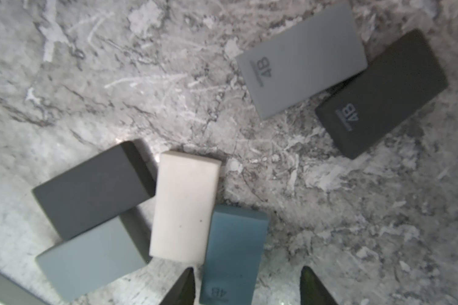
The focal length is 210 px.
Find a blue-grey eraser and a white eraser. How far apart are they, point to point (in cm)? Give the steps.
Blue-grey eraser: at (238, 232), depth: about 9.1 cm
White eraser: at (187, 172), depth: about 8.7 cm
Gap in the image plane: about 3.3 cm
Depth gap = 9.1 - 8.7 = 0.4 cm
Total distance = sqrt(gap in the image plane^2 + depth gap^2) = sqrt(3.3^2 + 0.4^2) = 3.3 cm
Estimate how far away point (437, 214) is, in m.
0.100
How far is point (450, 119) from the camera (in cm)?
9.2
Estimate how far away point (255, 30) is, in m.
0.086
